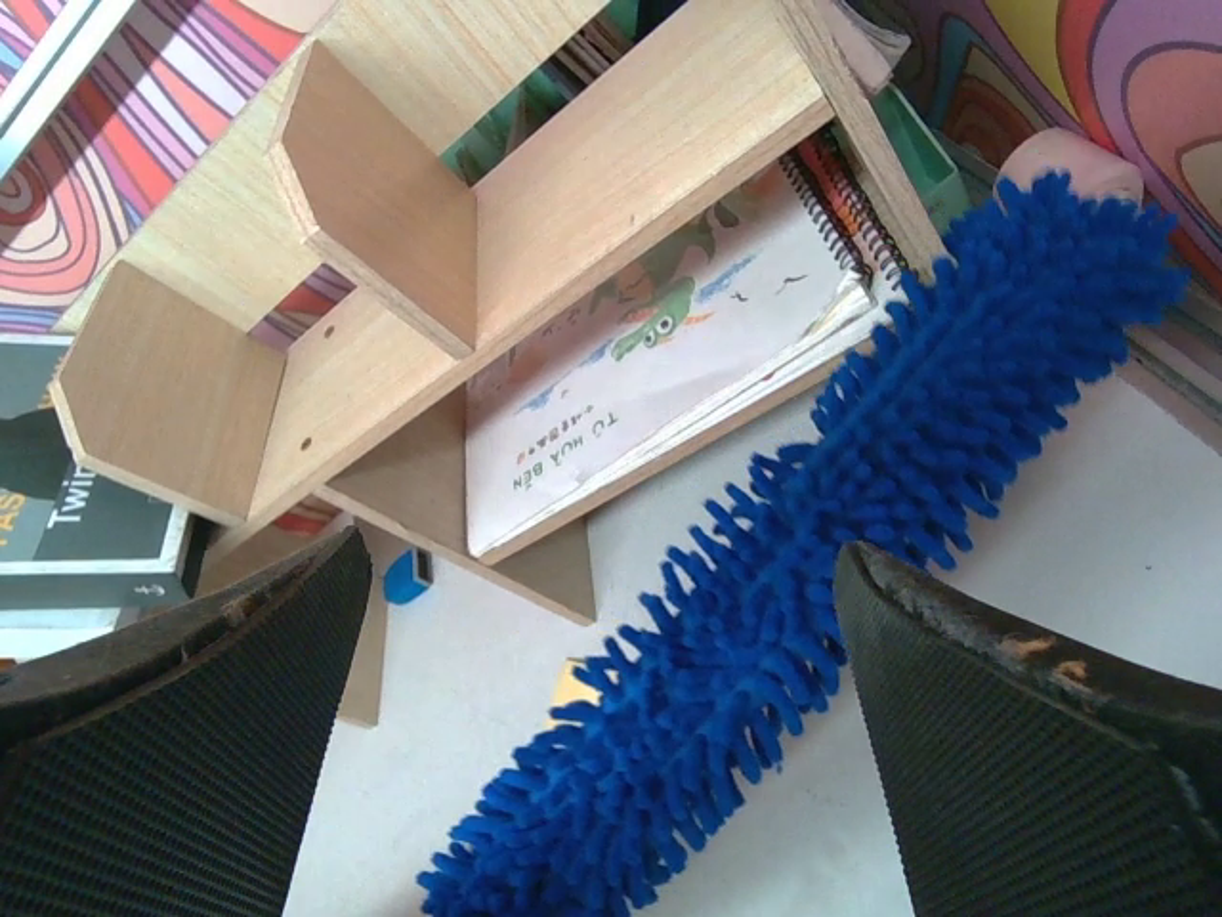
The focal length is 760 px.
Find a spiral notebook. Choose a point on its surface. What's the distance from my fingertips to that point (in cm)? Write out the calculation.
Where the fingertips would meet: pixel (600, 554), depth ~ 14.9 cm
Spiral notebook: pixel (745, 300), depth ~ 41.3 cm
Ahead = object depth - fingertip depth = 41.3 - 14.9 = 26.4 cm
Right of the fingertips ~ 7.6 cm
Down from the fingertips ~ -10.8 cm
Total distance = sqrt(ahead**2 + right**2 + down**2) = sqrt(26.4**2 + 7.6**2 + (-10.8)**2) = 29.5 cm
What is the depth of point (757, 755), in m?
0.32
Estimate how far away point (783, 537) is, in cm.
33.4
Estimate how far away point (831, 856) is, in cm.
39.0
